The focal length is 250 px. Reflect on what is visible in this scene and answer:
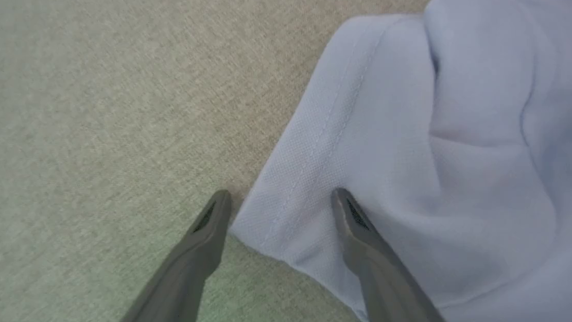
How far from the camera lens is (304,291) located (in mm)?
95

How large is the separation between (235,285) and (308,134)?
6.4 centimetres

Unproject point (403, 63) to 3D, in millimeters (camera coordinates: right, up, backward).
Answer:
(45, 37, -95)

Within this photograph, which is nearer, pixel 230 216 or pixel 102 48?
pixel 230 216

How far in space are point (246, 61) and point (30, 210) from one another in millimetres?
120

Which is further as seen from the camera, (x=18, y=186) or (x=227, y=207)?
(x=18, y=186)

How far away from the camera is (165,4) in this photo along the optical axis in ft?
0.433

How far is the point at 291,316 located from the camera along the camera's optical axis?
3.69 inches

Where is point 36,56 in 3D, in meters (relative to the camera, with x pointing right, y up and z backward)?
(-0.140, 0.059, -0.138)

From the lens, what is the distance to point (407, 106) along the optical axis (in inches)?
3.68

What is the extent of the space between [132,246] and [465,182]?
0.430 feet

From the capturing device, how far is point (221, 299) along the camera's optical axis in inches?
3.80

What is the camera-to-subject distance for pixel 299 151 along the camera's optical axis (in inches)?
3.88

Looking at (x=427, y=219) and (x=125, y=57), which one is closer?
(x=427, y=219)

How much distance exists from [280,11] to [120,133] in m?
0.094

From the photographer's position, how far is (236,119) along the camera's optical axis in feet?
0.362

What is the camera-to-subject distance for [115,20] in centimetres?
13.4
